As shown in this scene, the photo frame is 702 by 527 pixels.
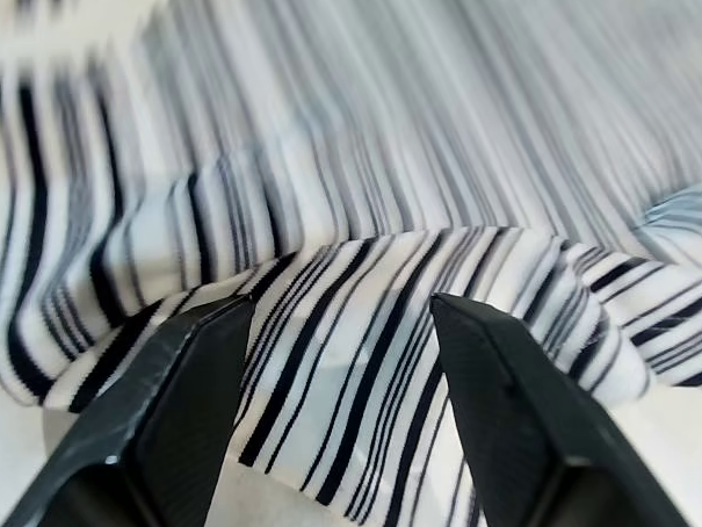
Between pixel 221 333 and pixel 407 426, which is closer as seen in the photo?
pixel 221 333

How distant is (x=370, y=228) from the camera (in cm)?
12.6

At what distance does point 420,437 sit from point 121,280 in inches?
3.84

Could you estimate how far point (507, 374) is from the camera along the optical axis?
6.2 centimetres

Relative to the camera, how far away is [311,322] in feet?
0.369

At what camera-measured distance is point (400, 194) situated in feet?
0.441

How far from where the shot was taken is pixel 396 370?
11.4 centimetres

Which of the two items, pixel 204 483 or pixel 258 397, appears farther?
pixel 258 397

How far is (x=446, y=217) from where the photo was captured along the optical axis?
0.446 feet

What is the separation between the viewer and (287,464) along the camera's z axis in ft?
0.336

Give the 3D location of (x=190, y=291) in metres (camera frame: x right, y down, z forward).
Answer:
(-0.047, 0.008, 0.103)

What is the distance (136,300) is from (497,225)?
0.411ft

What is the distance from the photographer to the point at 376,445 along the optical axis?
107mm

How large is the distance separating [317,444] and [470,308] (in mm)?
63

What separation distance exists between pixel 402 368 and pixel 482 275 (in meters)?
0.046

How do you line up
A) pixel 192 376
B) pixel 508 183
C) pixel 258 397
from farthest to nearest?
pixel 508 183
pixel 258 397
pixel 192 376

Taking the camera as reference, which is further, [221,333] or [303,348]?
[303,348]

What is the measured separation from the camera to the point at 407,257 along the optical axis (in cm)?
12.6

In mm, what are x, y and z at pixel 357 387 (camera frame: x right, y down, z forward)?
(2, 40, 111)

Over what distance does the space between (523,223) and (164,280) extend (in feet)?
0.425

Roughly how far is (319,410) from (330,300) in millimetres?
35

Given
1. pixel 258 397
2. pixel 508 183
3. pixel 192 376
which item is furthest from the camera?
pixel 508 183

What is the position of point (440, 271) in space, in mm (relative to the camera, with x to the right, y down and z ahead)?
(32, 3, 127)
